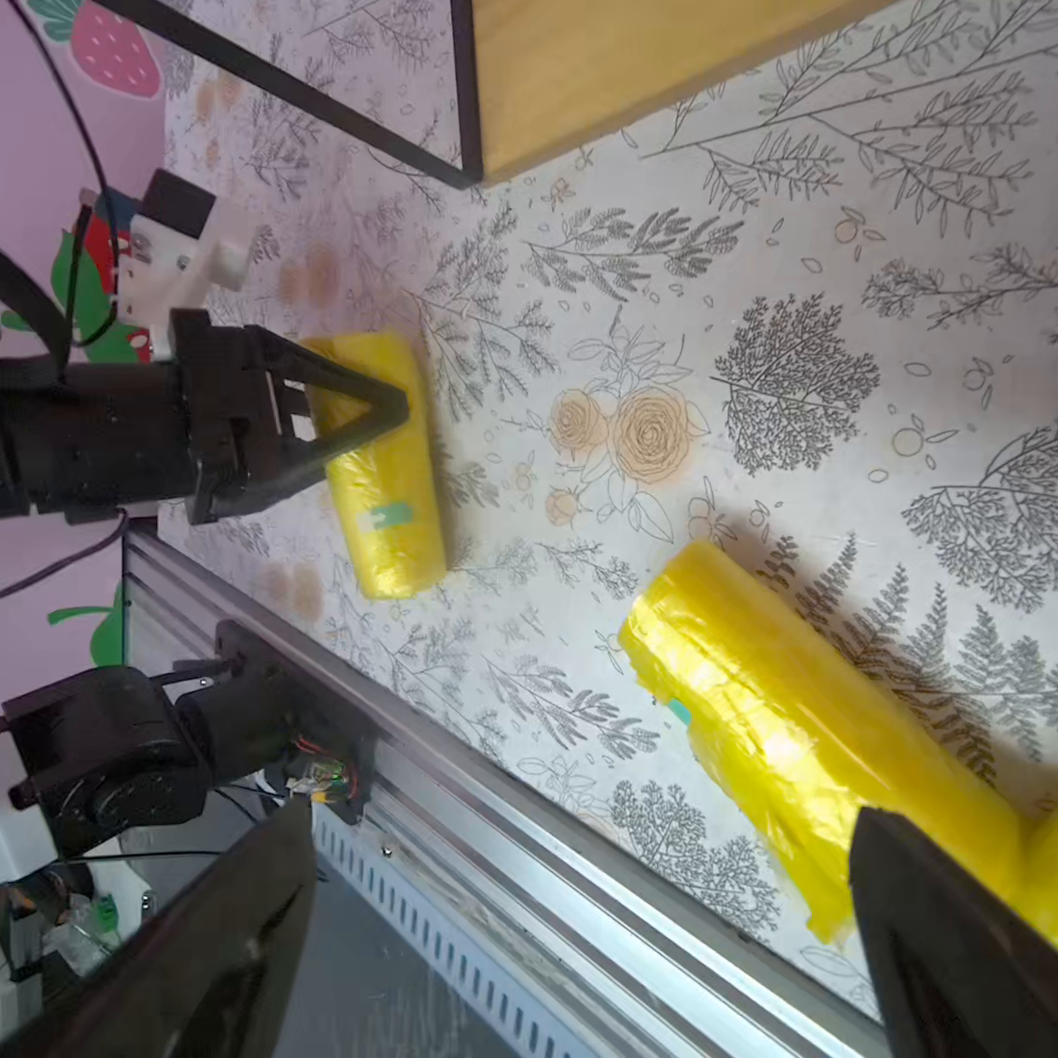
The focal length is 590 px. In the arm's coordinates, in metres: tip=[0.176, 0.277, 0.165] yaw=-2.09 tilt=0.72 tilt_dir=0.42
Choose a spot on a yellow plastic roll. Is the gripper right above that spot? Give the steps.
Yellow plastic roll: at (812, 747)
Spot straight below the gripper: (793, 665)
Offset right in the picture ≈ 0.009 m
Offset up in the picture ≈ -0.021 m
Picture right, in the arm's axes = (cos(yaw), sin(yaw)) = (cos(-2.09), sin(-2.09)) = (-0.496, -0.868)
Picture up, in the arm's axes = (-sin(yaw), cos(yaw)) = (0.868, -0.496)
Move = offset right * picture right + offset up * picture up = 0.009 * (-0.496, -0.868) + (-0.021) * (0.868, -0.496) = (-0.023, 0.003) m
Target = tip + move = (0.176, 0.277) + (-0.023, 0.003) = (0.153, 0.280) m
Length of the move = sqrt((-0.023)^2 + 0.003^2) = 0.023 m
Lined up (within 0.02 m)? 0.023 >= 0.02, so no
